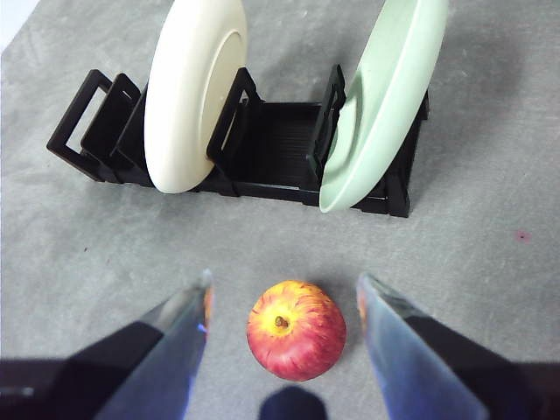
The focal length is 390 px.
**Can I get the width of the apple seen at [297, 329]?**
7.1cm or so.

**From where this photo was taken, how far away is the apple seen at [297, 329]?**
Depth: 27.4cm.

